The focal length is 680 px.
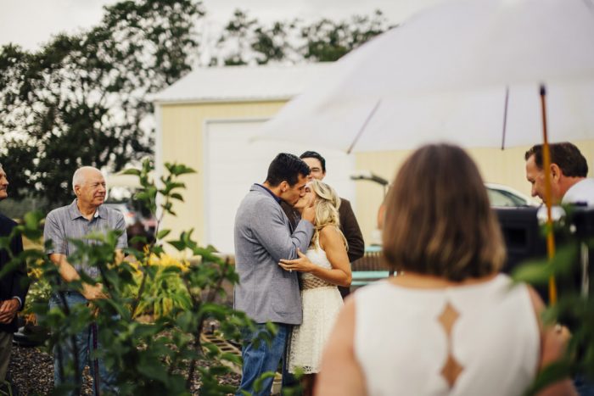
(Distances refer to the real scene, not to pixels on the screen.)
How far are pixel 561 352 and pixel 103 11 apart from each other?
31271 millimetres

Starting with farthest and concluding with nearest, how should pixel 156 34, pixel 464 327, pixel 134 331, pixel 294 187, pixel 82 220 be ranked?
pixel 156 34
pixel 82 220
pixel 294 187
pixel 134 331
pixel 464 327

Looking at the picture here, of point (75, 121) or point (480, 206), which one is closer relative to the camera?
point (480, 206)

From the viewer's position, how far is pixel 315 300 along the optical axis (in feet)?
14.2

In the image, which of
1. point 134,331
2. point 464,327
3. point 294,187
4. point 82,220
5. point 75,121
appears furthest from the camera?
point 75,121

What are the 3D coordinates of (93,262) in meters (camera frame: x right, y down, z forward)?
(-0.65, 0.21, 2.18)

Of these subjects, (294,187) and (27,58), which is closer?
(294,187)

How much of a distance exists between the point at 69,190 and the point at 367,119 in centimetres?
1756

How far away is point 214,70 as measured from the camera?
55.5 feet

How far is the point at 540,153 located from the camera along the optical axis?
352cm

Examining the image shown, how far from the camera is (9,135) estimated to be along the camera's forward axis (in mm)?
15883

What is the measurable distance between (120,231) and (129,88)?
29717 millimetres

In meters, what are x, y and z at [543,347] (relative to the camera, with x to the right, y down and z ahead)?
(0.61, 0.37, 1.68)

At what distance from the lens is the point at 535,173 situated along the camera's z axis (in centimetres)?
353

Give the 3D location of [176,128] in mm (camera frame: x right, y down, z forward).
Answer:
(-2542, -1463, 14375)

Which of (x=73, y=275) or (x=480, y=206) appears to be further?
(x=73, y=275)

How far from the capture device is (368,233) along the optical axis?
1380cm

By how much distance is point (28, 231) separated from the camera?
2.21 m

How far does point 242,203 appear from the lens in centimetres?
416

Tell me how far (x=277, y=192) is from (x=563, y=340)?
2576mm

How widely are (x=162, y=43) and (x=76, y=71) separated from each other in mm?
8404

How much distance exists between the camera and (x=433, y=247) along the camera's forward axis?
1673 millimetres

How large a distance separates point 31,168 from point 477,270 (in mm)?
16919
